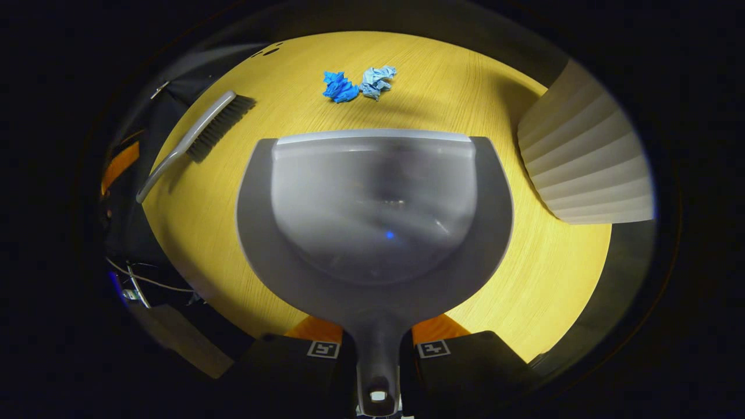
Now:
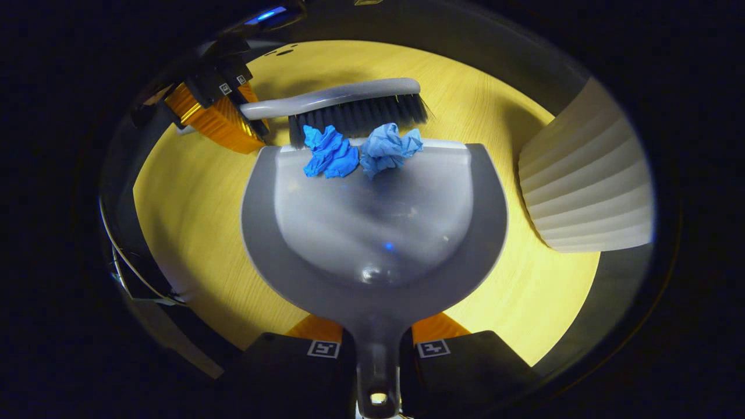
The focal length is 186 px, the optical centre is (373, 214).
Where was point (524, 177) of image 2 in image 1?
[524, 147]
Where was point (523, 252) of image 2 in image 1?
[531, 224]
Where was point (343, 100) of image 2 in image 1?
moved
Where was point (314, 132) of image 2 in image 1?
moved
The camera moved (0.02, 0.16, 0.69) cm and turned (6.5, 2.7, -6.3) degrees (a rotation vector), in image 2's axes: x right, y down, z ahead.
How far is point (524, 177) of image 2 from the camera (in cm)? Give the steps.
Match in image 1: (524, 147)
Lens distortion: too large to triangulate
Estimated depth ≈ 14.4 cm
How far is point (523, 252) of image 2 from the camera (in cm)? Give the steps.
Match in image 1: (531, 224)
Lens distortion: too large to triangulate
Estimated depth ≈ 14.6 cm
